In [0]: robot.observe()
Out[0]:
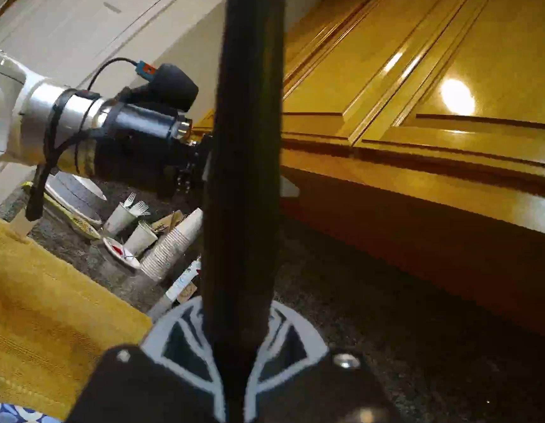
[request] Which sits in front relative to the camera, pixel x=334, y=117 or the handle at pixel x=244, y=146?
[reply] The closer one is the handle at pixel x=244, y=146.
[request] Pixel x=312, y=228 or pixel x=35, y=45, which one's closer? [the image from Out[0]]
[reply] Pixel x=312, y=228, I think.
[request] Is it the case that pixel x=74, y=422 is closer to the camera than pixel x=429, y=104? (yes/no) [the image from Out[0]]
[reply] yes
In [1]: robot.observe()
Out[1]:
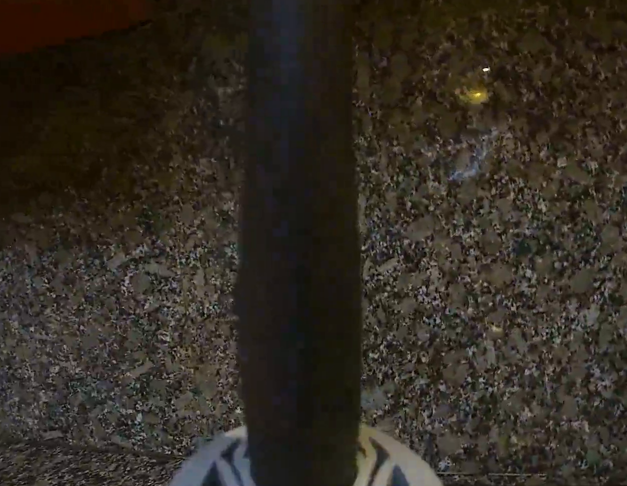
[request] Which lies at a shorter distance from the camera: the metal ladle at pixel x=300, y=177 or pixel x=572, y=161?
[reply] Pretty sure it's the metal ladle at pixel x=300, y=177.
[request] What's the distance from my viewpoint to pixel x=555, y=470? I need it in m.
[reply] Close to 0.421 meters.
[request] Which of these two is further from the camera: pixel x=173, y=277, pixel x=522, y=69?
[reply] Probably pixel x=173, y=277.
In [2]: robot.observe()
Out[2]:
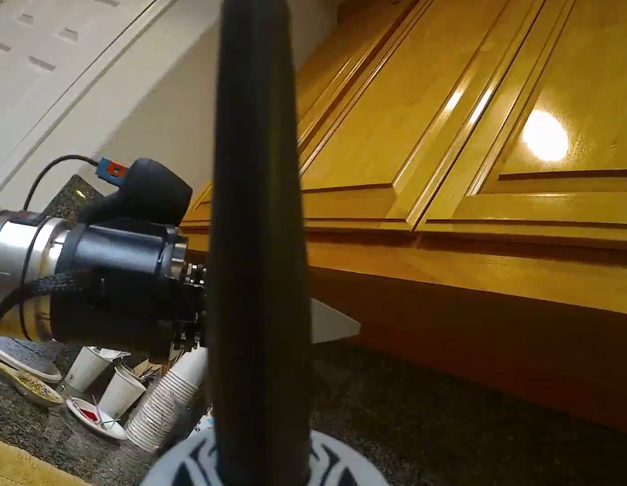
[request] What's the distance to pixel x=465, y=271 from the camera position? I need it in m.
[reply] Its depth is about 0.484 meters.
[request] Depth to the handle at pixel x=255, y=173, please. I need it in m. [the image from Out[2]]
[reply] Looks like 0.083 meters.
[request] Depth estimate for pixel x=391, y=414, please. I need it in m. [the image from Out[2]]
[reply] About 0.744 meters from the camera.
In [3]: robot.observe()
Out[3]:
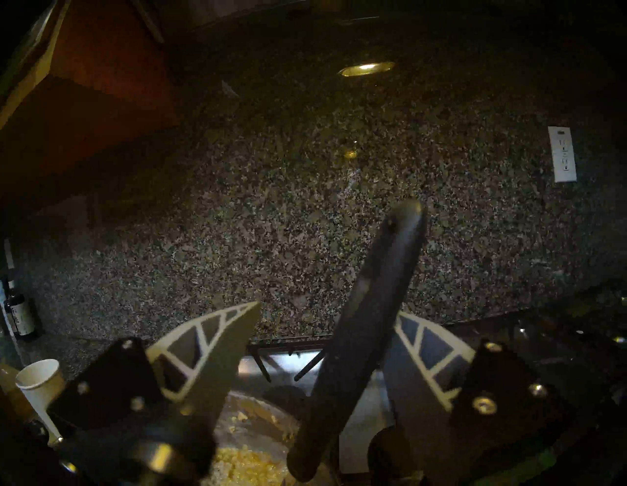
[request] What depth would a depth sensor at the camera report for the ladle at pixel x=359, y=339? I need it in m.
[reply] Maybe 0.077 meters.
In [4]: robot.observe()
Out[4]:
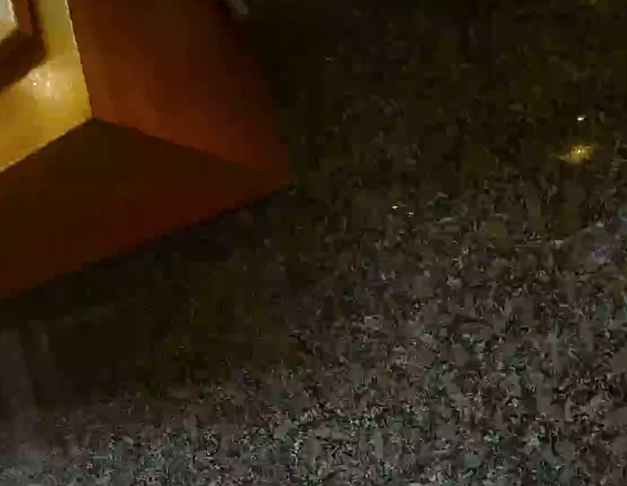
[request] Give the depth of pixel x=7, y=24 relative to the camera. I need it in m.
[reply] Around 0.284 meters.
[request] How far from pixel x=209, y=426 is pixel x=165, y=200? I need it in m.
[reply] About 0.257 meters, straight-line.
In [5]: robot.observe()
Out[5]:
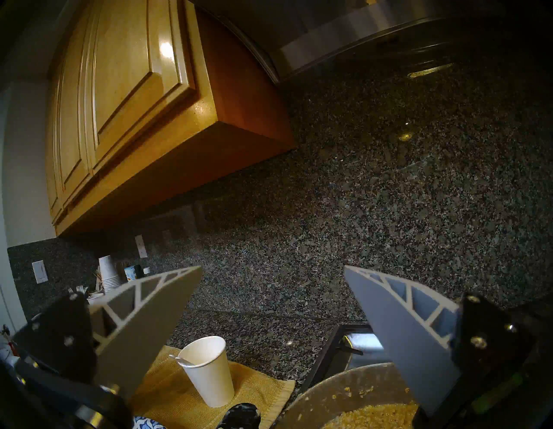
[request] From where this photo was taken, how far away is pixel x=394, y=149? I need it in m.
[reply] The depth is 0.415 meters.
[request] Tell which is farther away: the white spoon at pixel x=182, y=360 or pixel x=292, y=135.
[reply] Looks like pixel x=292, y=135.
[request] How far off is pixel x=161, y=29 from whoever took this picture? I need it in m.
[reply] The camera is 0.287 meters from pixel x=161, y=29.
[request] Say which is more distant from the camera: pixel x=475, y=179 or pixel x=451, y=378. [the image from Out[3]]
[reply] Pixel x=475, y=179 is further away.
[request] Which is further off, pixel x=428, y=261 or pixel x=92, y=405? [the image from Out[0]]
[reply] Farther: pixel x=428, y=261
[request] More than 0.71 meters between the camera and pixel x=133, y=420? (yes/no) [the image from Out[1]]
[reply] no
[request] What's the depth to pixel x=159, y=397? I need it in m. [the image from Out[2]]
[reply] 0.972 meters.
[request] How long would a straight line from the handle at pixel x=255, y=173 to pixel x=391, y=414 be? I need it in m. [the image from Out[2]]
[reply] I'd say 0.745 meters.
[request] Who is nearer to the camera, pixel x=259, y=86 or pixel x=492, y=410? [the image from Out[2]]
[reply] It looks like pixel x=259, y=86 is nearer.
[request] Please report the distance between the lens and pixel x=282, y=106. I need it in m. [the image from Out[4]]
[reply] 0.548 meters from the camera.
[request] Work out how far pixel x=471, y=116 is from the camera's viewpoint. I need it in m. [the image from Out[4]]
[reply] Approximately 0.487 meters.
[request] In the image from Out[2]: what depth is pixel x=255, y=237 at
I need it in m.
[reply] 0.081 meters, roughly.
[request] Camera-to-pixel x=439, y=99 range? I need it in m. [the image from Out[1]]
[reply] It's 0.412 meters away.
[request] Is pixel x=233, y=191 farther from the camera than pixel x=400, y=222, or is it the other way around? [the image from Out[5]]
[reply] It's pixel x=233, y=191.
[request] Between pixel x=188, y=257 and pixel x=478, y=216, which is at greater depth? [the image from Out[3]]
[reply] Pixel x=188, y=257.
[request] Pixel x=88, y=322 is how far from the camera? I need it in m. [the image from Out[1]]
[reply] Around 0.516 meters.
